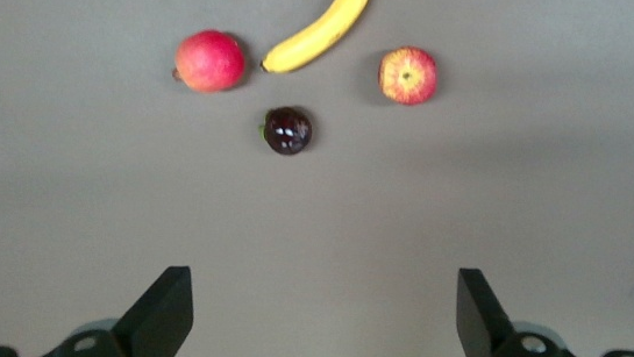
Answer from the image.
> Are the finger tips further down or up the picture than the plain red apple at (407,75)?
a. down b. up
a
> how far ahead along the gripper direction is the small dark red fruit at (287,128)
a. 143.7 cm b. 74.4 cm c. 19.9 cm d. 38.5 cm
d
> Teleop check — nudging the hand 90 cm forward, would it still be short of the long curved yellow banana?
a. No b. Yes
a
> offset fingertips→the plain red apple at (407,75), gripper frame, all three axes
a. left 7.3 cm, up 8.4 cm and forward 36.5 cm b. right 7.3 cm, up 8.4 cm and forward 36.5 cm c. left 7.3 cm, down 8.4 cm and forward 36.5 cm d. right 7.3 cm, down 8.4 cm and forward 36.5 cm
b
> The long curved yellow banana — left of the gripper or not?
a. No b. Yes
b
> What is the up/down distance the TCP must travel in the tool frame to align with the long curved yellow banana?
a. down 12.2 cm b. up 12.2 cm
b
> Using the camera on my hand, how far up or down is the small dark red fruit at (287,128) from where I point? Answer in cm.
Up 2.0 cm
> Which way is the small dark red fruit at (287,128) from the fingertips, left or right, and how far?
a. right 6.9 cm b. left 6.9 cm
b
